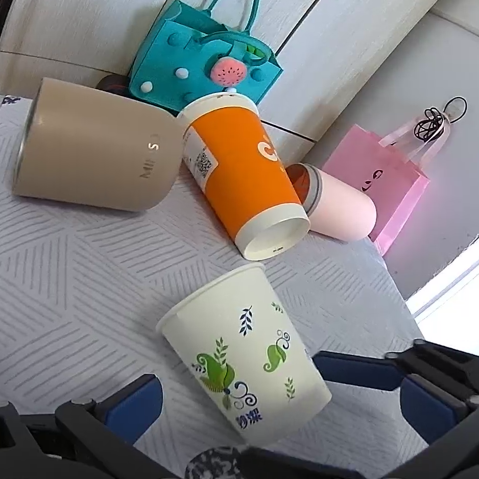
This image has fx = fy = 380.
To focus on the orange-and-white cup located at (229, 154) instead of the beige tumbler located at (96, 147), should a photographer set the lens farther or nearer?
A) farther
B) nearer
A)

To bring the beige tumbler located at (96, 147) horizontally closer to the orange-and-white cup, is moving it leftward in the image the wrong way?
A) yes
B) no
A)

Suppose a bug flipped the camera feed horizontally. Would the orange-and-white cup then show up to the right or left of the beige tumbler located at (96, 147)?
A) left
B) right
A)

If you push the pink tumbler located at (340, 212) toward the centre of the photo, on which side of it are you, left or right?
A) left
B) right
B)

